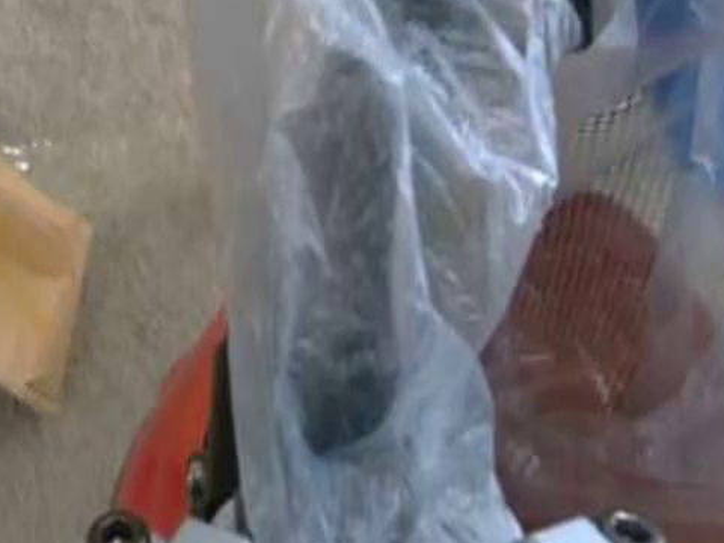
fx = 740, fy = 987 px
What's the depth to the point at (128, 285) (centimetres)? Roughly is fine.
Maybe 44 centimetres.
Is the separation between the point at (688, 469) and the camera under 29 centimetres? Answer yes or no.
yes
I want to know how far the point at (296, 178) is from the camera. Use centimetres. Roughly is fine.
It's roughly 9 centimetres from the lens.
From the camera, how far is the point at (338, 414) (centimetres)? Roughly is fine.
9 centimetres from the camera.
What's the distance from my viewpoint to the point at (83, 411) (centimetres)? Roughly is fine.
The camera is 40 centimetres from the point at (83, 411).
